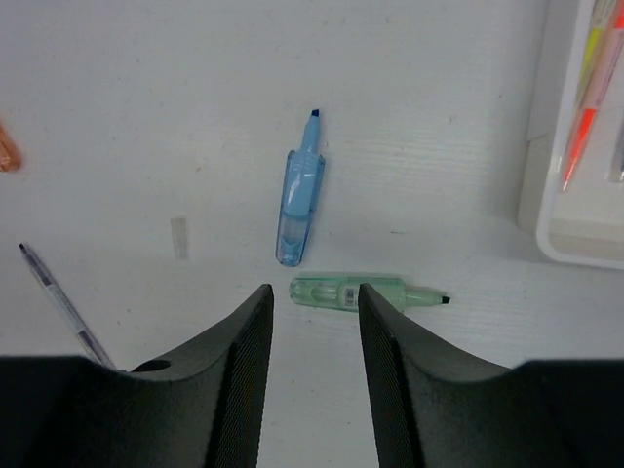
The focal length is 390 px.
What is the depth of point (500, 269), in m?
0.27
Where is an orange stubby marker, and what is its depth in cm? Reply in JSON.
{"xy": [10, 153], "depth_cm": 31.7}
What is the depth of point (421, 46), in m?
0.26
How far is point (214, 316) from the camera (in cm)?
30.6
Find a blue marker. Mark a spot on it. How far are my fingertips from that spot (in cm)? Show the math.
Where the fingertips would meet: at (316, 286), depth ≈ 14.9 cm
Blue marker: at (304, 163), depth ≈ 27.0 cm
Ahead = object depth − fingertip depth = 27.0 − 14.9 = 12.1 cm
Right of the fingertips ≈ -0.9 cm
Down from the fingertips ≈ -7.2 cm
Total distance = √(ahead² + right² + down²) = √(12.1² + (-0.9)² + (-7.2)²) = 14.1 cm
